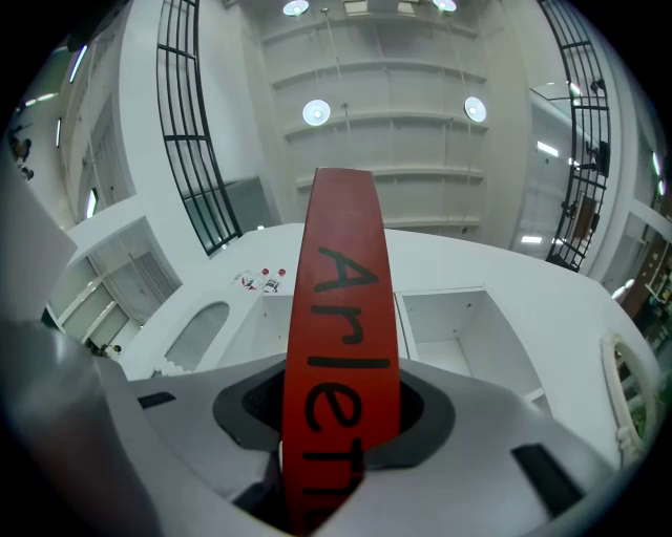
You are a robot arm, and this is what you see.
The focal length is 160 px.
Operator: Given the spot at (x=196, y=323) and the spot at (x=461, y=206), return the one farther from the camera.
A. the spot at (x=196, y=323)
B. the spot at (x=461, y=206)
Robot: B.
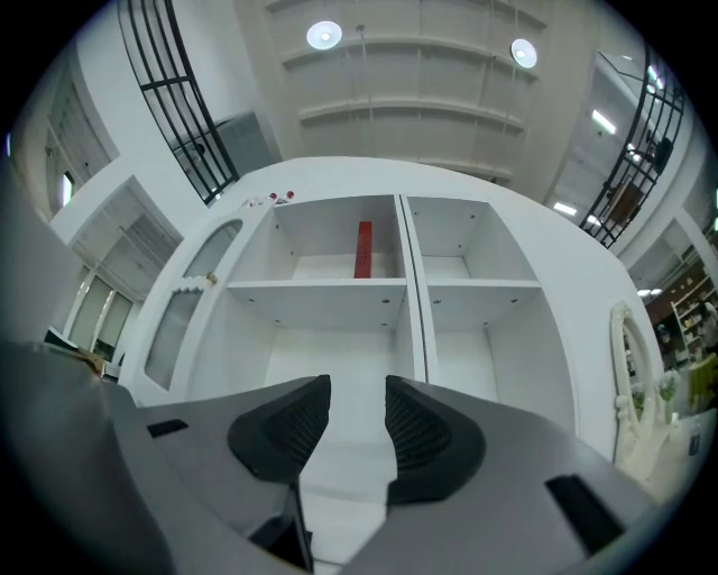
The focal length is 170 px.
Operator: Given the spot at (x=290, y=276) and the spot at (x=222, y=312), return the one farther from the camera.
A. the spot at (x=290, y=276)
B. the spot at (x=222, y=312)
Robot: A.
